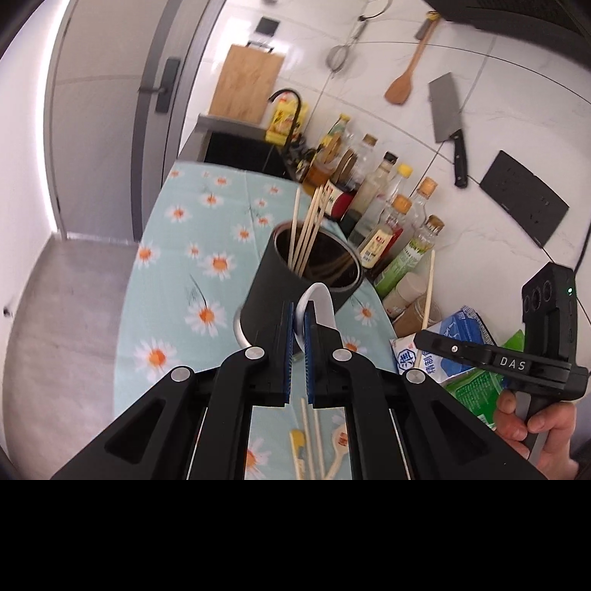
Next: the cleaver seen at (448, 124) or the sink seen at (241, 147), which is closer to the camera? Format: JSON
{"value": "cleaver"}
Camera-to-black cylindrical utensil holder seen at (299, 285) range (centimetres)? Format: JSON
{"value_cm": 20.7}
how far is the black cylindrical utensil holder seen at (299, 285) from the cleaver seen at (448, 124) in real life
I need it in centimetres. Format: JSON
{"value_cm": 47.5}
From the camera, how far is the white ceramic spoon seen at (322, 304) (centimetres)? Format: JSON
{"value_cm": 12.4}
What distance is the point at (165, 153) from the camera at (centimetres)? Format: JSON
{"value_cm": 103.2}
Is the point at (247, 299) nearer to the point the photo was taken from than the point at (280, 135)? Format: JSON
{"value": true}
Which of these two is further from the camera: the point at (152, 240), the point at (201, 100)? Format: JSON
{"value": "point at (201, 100)"}
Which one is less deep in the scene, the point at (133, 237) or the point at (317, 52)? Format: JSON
{"value": "point at (317, 52)"}
